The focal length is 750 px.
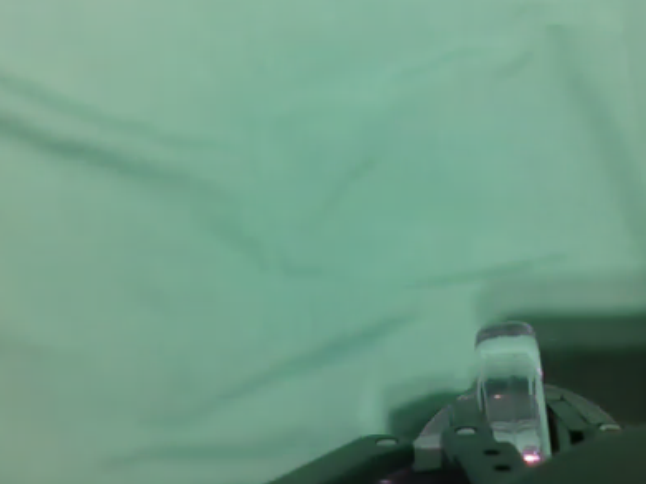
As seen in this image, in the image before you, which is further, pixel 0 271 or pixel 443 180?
pixel 0 271

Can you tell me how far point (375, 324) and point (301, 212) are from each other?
6.2 cm

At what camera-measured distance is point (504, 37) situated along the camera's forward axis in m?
0.327

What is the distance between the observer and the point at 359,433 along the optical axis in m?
0.344

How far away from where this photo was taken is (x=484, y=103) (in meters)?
0.329

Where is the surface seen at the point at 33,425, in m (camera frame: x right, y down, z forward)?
(-0.136, 0.087, 0.369)

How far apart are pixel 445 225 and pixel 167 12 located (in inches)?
6.30

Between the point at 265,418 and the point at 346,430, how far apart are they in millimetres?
38

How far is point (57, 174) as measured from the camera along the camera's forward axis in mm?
362

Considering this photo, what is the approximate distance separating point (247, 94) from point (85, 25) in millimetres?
82

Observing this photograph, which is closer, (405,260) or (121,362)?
(405,260)

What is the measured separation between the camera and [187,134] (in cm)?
35.1

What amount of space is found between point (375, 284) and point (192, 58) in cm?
13.3

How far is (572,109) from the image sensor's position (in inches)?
12.73

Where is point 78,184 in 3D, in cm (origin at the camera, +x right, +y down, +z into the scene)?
(-11.3, -2.7, 36.0)

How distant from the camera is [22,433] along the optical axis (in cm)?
37.0

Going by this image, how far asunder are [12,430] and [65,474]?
0.033m

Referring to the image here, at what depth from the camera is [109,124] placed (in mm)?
357

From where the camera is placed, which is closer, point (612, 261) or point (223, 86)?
point (612, 261)

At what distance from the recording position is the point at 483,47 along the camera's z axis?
0.329 metres

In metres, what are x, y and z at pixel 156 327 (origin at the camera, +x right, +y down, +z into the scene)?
(-0.078, 0.040, 0.357)
